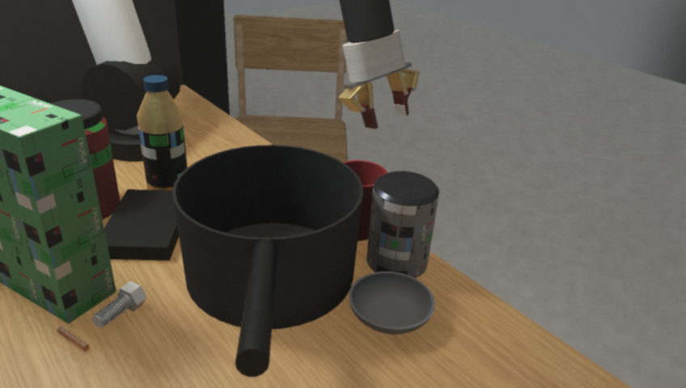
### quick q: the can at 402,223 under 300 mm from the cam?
no

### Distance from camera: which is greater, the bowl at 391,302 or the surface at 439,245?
surface at 439,245

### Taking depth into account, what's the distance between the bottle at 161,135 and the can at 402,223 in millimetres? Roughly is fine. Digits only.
347

